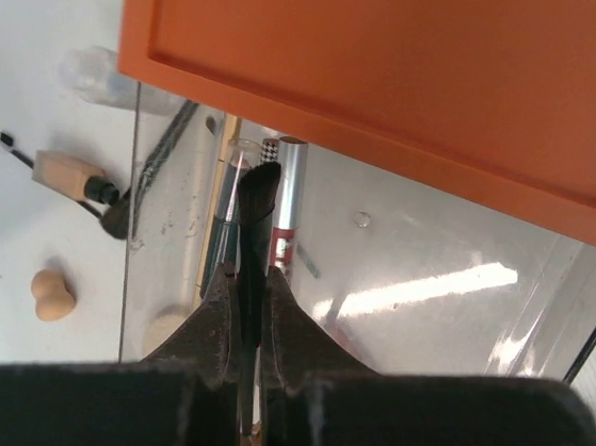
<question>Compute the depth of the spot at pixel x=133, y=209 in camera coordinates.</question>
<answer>41.6 cm.</answer>
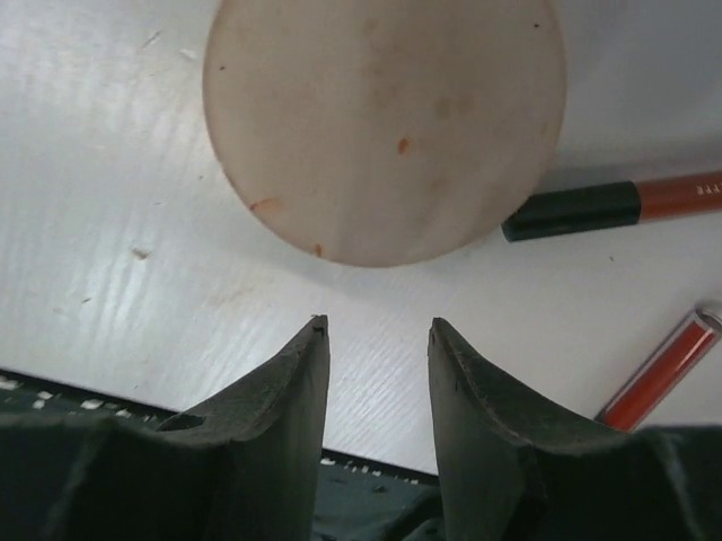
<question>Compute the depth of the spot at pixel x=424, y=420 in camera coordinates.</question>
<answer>21.3 cm.</answer>
